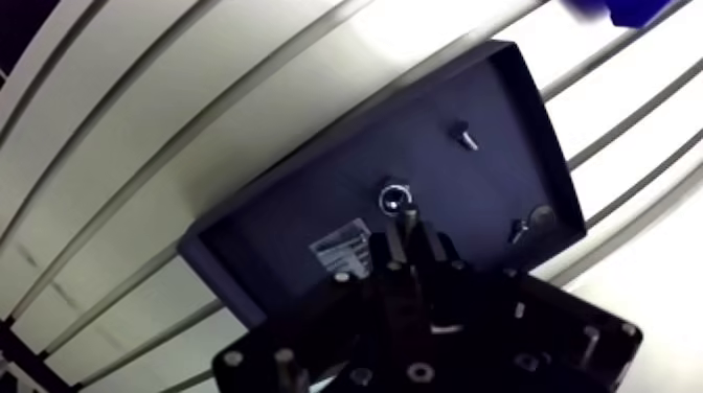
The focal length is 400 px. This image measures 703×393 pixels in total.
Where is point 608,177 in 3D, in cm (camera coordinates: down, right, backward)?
(-1.6, 18.2, -22.3)

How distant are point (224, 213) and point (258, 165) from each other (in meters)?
0.036

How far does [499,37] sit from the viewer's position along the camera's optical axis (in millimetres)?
193

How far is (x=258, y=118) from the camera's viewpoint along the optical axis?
214mm

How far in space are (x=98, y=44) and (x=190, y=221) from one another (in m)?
0.125

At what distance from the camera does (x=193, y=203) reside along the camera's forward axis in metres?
0.236

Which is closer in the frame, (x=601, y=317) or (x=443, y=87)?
(x=601, y=317)

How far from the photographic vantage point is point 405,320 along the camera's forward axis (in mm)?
102

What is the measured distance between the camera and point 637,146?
214mm

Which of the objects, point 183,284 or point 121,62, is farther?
point 183,284

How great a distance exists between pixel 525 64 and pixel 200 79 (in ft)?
0.557

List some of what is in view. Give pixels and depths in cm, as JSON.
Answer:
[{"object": "dull round disc", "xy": [540, 216], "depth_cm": 22.8}, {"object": "small screw", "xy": [462, 137], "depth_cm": 20.5}, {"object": "black tray", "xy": [314, 178], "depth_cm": 22.2}, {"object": "white label", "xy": [340, 249], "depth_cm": 23.9}]

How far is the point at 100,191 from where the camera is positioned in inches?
9.21

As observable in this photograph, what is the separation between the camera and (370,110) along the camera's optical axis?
0.656 ft

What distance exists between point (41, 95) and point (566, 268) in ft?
1.260

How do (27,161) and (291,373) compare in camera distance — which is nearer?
(291,373)

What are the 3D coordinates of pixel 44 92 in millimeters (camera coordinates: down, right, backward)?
(-71, -192, -205)

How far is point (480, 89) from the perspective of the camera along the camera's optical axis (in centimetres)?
19.9
